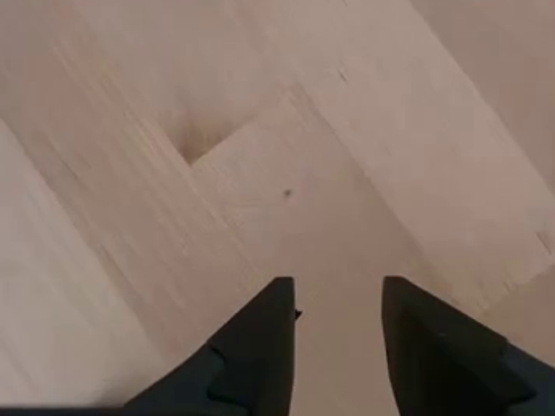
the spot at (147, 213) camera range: 18.3 centimetres.
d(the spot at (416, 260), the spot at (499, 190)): 3.7 centimetres.
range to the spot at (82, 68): 18.7 centimetres.
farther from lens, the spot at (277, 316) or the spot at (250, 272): The spot at (250, 272).
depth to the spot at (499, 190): 17.0 centimetres.
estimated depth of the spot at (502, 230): 17.0 centimetres.
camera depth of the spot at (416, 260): 17.3 centimetres.
